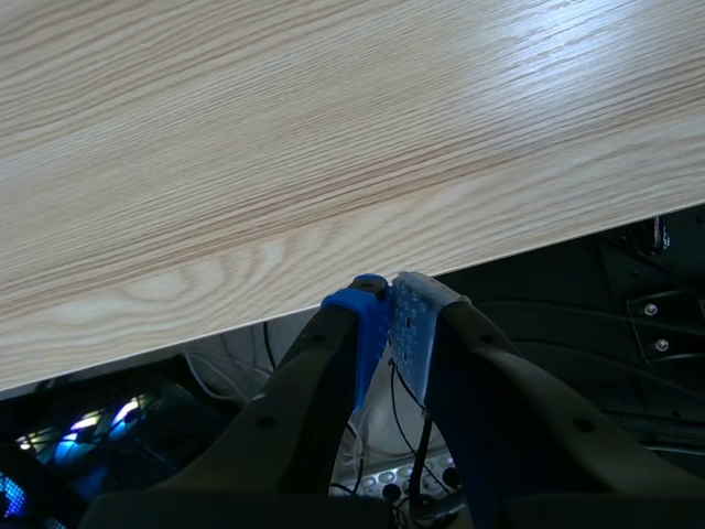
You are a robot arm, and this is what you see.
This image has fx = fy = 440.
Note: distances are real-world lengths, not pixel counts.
The distance from pixel x=572, y=111 to pixel x=76, y=198 is 236 mm.
A straight line from pixel x=563, y=184 to pixel x=137, y=370 would be 946 mm long.
The vector from pixel x=359, y=186 to pixel x=182, y=224 has a length of 88 mm.
Relative to pixel x=572, y=111, pixel x=137, y=370 is further back by 737 mm.
Out of pixel x=102, y=385 and pixel x=182, y=224, closest to the camera is pixel x=182, y=224.
